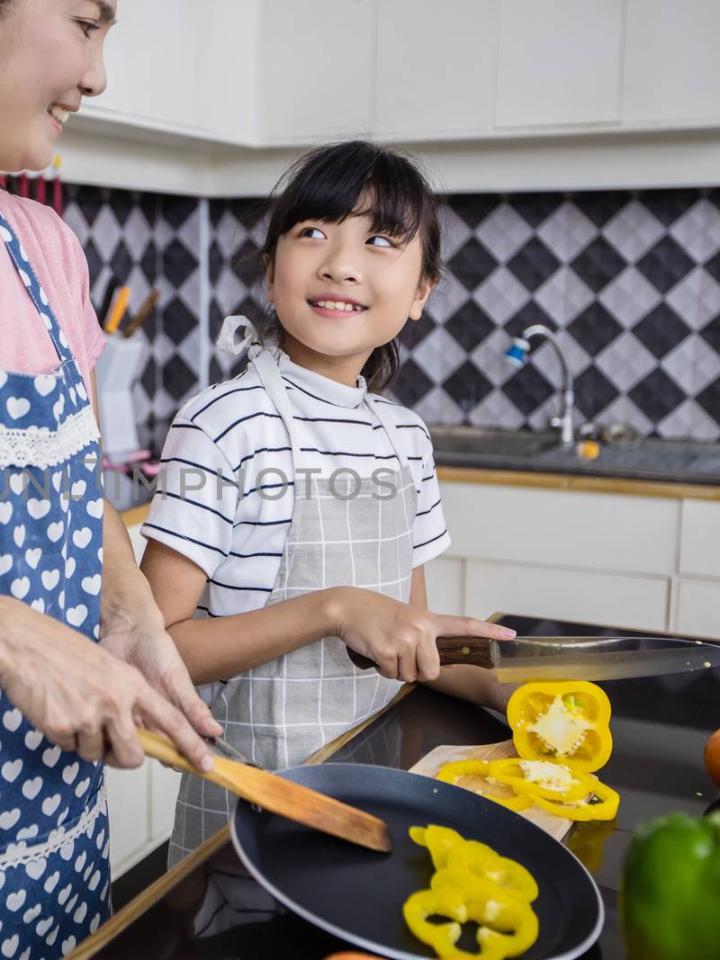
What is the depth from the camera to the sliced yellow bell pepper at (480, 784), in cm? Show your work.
Edge pixels: (441, 767), (532, 804)
Real size parallel to the image plane ≈ 8.0 cm
Apparent size = √((532 − 441)² + (804 − 767)²) = 98 px
Focal length ≈ 1170 px
Depth = focal length × real size ÷ apparent size = 1170 × 8.0 ÷ 98 = 95.5 cm
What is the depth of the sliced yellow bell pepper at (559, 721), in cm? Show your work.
Edge pixels: (506, 717), (611, 717)
Real size parallel to the image plane ≈ 8.8 cm
Apparent size = 611 − 506 = 105 px
Depth = focal length × real size ÷ apparent size = 1170 × 8.8 ÷ 105 = 98.1 cm
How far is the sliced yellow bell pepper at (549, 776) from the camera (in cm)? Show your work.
Edge pixels: (491, 767), (590, 790)
Real size parallel to the image plane ≈ 8.0 cm
Apparent size = √((590 − 491)² + (790 − 767)²) = 102 px
Depth = focal length × real size ÷ apparent size = 1170 × 8.0 ÷ 102 = 91.8 cm
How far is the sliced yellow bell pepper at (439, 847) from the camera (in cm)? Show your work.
Edge pixels: (414, 826), (446, 866)
Real size parallel to the image plane ≈ 3.4 cm
Apparent size = √((446 − 414)² + (866 − 826)²) = 51 px
Depth = focal length × real size ÷ apparent size = 1170 × 3.4 ÷ 51 = 78.0 cm
